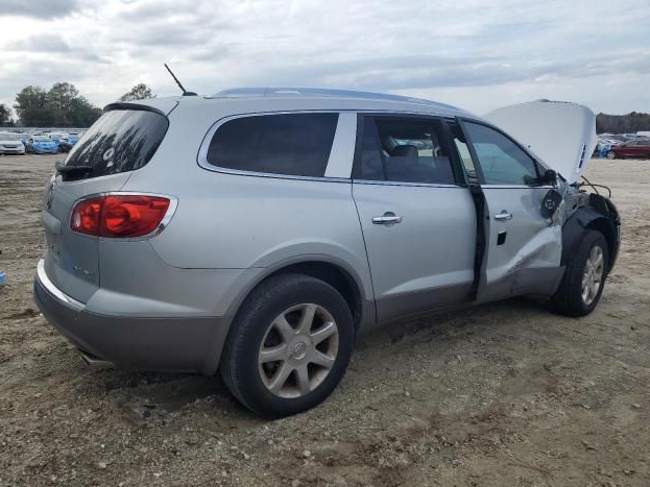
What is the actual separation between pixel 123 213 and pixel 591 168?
100.0ft

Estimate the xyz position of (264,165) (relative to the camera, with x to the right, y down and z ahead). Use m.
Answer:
(-0.32, -0.41, 3.10)

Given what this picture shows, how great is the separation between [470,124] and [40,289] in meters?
3.02

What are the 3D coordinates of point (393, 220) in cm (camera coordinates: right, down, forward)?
(41, -14, 350)

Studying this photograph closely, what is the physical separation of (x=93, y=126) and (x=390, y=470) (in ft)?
8.29

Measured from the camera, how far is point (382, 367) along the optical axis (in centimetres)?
397

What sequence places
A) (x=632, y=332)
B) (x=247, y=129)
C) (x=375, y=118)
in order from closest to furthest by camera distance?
(x=247, y=129)
(x=375, y=118)
(x=632, y=332)

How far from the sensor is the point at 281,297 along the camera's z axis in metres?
3.01

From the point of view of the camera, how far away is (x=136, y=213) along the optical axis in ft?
8.87

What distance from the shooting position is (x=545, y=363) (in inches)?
161

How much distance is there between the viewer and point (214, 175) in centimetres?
290

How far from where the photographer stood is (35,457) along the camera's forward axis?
2.80 m

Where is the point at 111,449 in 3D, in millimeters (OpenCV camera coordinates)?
(-1047, 1011, 2889)

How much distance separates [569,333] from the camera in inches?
186

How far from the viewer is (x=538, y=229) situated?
4562 millimetres

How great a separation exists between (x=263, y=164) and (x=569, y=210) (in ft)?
9.88

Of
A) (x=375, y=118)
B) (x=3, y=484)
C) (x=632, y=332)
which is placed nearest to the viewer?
(x=3, y=484)

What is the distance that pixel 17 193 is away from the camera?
14551mm

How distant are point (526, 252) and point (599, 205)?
1.33 m

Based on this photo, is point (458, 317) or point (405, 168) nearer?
point (405, 168)

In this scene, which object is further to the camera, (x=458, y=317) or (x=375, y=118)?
(x=458, y=317)

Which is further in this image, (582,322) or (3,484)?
(582,322)

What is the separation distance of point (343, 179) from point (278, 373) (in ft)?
3.72
